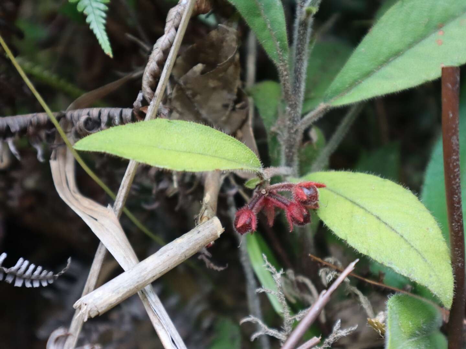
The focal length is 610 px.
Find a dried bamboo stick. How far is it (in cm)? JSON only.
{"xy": [149, 269], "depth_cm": 20.4}
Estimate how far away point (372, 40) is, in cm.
23.8
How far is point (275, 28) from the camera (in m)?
0.235
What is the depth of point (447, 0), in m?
0.229
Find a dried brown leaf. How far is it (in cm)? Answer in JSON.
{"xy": [210, 83], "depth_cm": 25.7}
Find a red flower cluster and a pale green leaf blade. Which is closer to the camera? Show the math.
Red flower cluster: at (279, 201), depth: about 21.4 cm
Pale green leaf blade: at (173, 146), depth: about 19.0 cm
Depths: 19.0 < 21.4
Answer: pale green leaf blade
